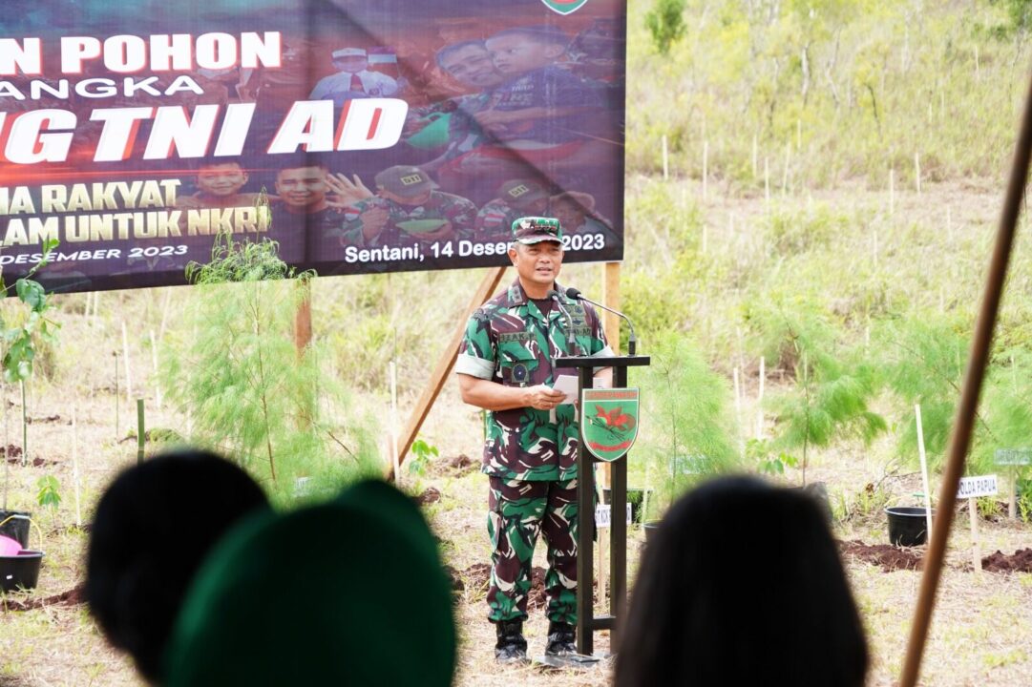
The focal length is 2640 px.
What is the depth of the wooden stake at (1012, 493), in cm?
1518.7
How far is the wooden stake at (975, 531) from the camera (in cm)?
1279.7
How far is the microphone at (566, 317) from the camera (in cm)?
1039.8
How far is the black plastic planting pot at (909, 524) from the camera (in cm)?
1434.4
